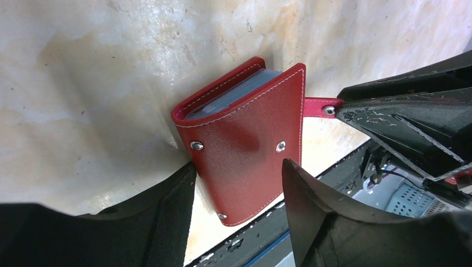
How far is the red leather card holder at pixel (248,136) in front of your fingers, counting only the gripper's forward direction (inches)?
0.3
